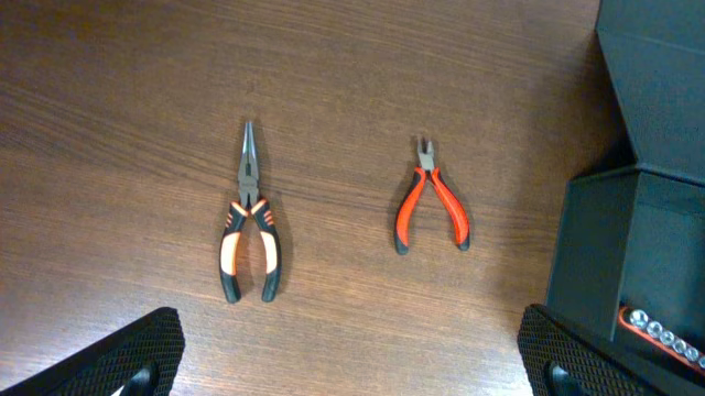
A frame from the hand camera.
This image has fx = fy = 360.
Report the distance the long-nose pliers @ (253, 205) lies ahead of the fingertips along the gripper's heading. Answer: 21.6 centimeters.
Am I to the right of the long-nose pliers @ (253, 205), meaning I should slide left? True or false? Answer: True.
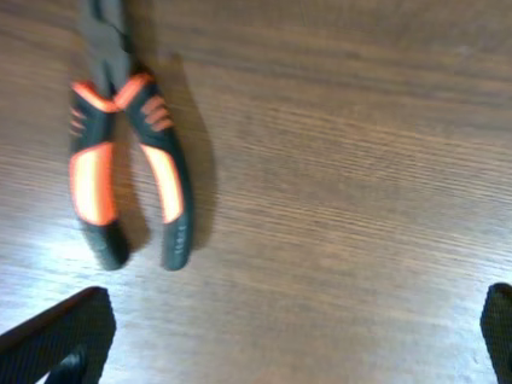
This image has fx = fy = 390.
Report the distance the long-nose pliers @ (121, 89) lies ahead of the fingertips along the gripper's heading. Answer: 9.2 centimeters.
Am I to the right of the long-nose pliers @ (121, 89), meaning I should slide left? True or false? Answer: True.
